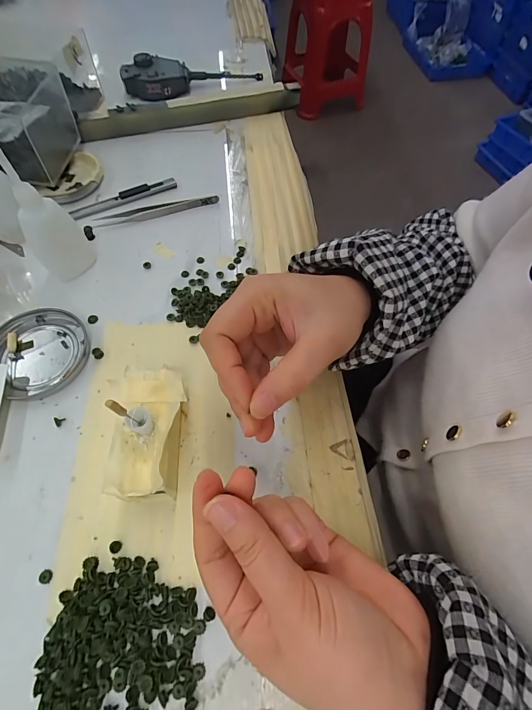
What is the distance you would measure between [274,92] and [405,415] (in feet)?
1.37

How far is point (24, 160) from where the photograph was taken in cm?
34.9

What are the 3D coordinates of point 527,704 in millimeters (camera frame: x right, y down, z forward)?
(110, 147, 145)

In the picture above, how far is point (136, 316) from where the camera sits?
298 mm

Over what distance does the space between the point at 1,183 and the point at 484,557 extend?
44.0 centimetres

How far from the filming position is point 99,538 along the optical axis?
217mm

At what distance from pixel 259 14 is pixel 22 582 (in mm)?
898

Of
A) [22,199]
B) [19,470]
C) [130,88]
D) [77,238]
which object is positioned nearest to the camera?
[19,470]

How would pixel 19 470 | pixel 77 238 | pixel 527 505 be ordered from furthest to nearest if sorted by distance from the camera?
pixel 77 238
pixel 19 470
pixel 527 505

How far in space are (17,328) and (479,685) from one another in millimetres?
357

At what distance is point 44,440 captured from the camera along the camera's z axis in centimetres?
24.6

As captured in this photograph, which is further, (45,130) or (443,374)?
(45,130)

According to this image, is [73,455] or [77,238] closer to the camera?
[73,455]

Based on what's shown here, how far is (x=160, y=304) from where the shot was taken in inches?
12.04

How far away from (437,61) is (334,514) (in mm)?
2859

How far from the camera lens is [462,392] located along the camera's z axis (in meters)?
0.22

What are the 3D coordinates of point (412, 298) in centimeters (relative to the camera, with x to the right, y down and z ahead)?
(10.9, -4.2, 25.6)

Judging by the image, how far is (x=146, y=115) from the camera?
413 mm

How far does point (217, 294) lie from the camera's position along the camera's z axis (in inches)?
12.09

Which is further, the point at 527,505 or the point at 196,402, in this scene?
the point at 196,402

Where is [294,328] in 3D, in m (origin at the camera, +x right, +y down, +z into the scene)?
(0.017, -0.015, 0.200)

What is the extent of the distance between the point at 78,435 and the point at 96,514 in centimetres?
5.8

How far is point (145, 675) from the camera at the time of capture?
0.588ft
